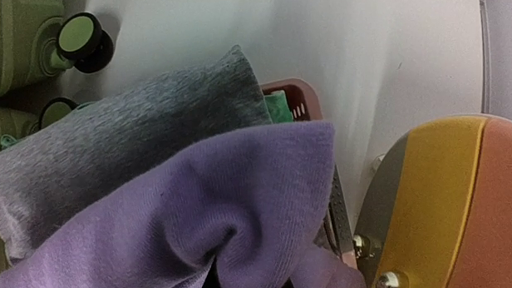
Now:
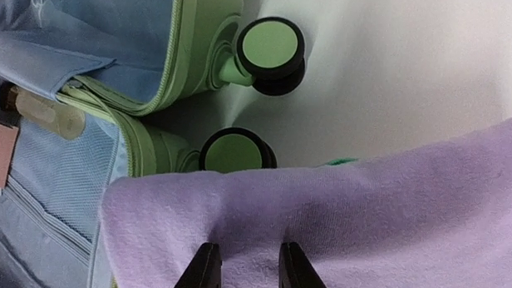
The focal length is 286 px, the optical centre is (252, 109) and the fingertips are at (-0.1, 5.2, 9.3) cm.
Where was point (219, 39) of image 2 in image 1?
[44, 37]
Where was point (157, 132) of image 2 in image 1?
[7, 111]
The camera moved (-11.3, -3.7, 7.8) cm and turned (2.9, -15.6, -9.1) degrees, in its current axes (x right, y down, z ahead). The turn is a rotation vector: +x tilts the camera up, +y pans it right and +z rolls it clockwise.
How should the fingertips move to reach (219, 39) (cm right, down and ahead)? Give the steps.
Same point in image 1: (44, 37)
Lens distortion: too large to triangulate
Depth by eye ~ 22.0 cm
Right of the camera = (x - centre x) * depth / focal length = (219 - 252) * 22.0 / 286 = -2.5 cm
Down from the camera = (y - centre y) * depth / focal length = (39 - 109) * 22.0 / 286 = -5.4 cm
Offset = (right, down, depth) - fingertips = (-2.5, -5.4, 22.0) - (-0.1, 5.2, 9.3) = (-2.4, -10.6, 12.7) cm
Is that point where the fingertips would close? no
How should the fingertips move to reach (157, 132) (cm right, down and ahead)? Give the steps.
Same point in image 1: (7, 111)
Lens distortion: too large to triangulate
Depth by eye ~ 20.0 cm
Right of the camera ~ -6.9 cm
Down from the camera ~ 1.7 cm
Offset = (right, down, depth) - fingertips = (-6.9, 1.7, 20.0) - (-0.1, 5.2, 9.3) = (-6.8, -3.5, 10.7) cm
Is that point where the fingertips would close? no
